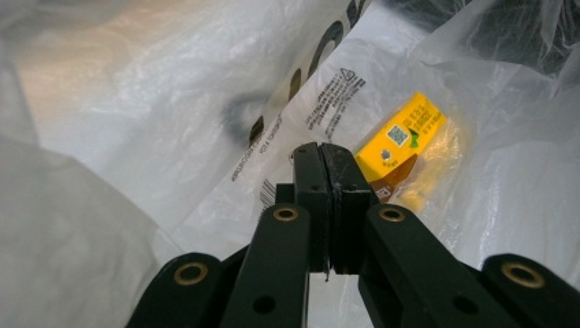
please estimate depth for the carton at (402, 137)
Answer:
It's about 15.2 centimeters away.
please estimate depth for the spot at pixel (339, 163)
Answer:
It's about 9.5 centimeters away.
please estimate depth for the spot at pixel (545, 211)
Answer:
It's about 29.0 centimeters away.
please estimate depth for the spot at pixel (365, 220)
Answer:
It's about 7.4 centimeters away.
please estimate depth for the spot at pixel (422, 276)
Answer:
It's about 5.3 centimeters away.
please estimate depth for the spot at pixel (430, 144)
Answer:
It's about 16.1 centimeters away.
